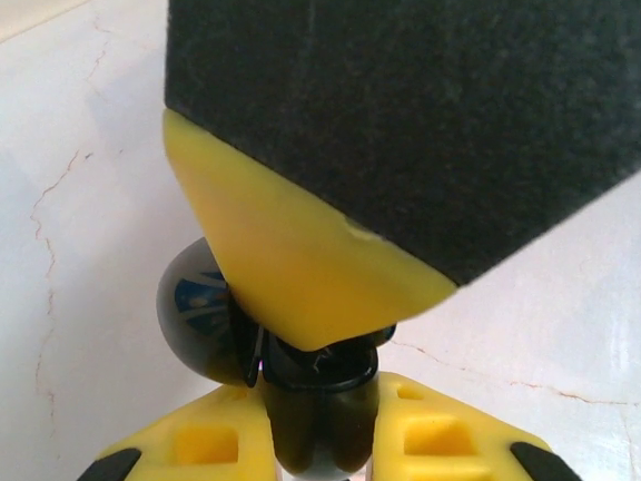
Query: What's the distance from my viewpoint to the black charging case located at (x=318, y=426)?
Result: 7.0 cm.
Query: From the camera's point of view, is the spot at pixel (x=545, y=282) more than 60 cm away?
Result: No.
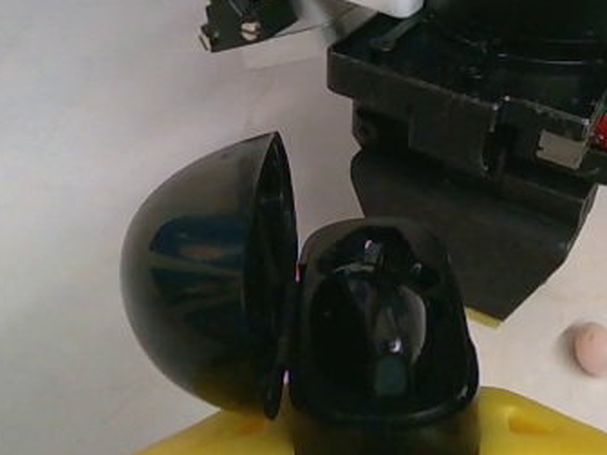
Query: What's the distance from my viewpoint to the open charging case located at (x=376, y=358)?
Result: 7.1 cm.
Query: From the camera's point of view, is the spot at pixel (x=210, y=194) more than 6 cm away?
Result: Yes.
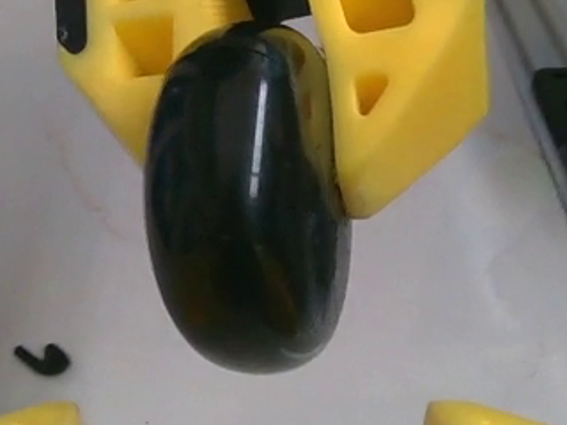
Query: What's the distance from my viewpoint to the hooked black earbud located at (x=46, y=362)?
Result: 34.5 cm.
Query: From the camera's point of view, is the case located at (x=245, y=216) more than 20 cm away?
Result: No.
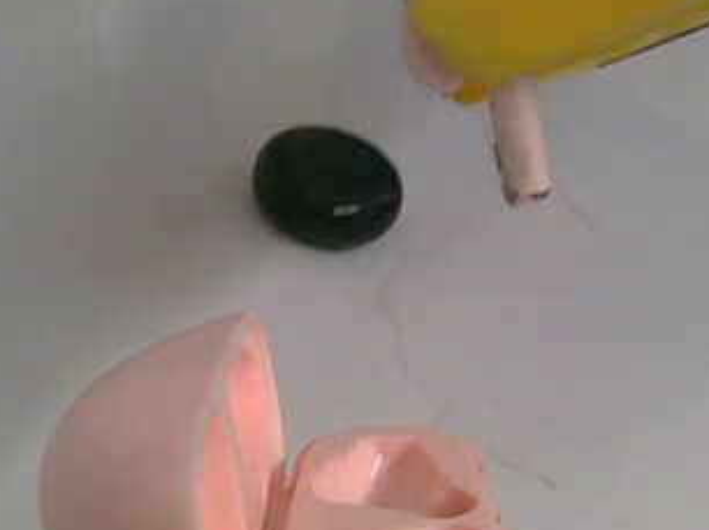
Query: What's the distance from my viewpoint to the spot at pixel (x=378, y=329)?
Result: 27.4 cm.
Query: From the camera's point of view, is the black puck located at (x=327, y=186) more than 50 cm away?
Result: No.
